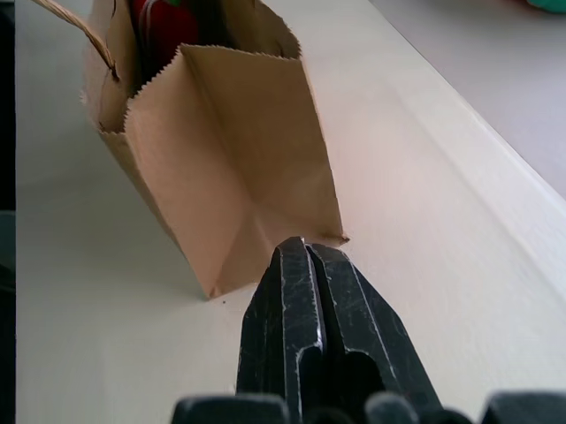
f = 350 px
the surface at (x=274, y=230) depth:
197 millimeters
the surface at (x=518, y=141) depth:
251 millimeters
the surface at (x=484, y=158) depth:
246 millimeters
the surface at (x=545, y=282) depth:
197 millimeters
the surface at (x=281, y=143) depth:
160 millimeters
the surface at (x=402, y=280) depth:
200 millimeters
